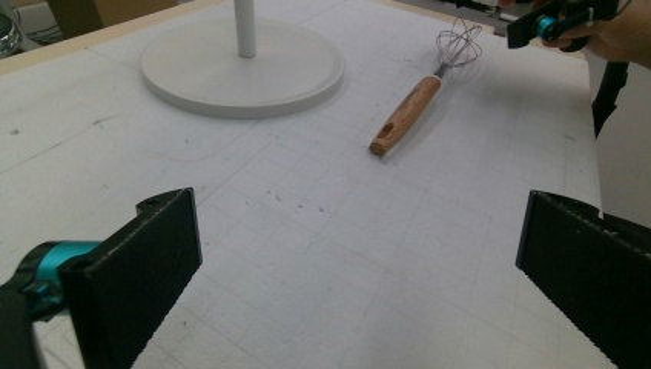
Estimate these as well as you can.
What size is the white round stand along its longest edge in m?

0.201

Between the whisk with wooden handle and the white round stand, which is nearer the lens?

white round stand

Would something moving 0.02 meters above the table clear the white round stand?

nope

